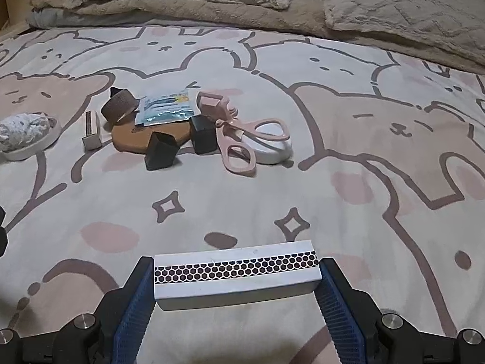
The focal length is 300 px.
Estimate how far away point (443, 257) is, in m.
0.200
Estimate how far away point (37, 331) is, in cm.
14.3
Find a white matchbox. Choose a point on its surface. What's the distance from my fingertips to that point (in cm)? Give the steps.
Where the fingertips would meet: at (240, 269), depth: about 12.9 cm
White matchbox: at (236, 278), depth: about 10.5 cm
Ahead = object depth - fingertip depth = 10.5 - 12.9 = -2.4 cm
Right of the fingertips: about -0.2 cm
Down from the fingertips: about -0.3 cm
Distance = sqrt(ahead^2 + right^2 + down^2) = sqrt((-2.4)^2 + (-0.2)^2 + (-0.3)^2) = 2.4 cm
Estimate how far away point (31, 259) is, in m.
0.184
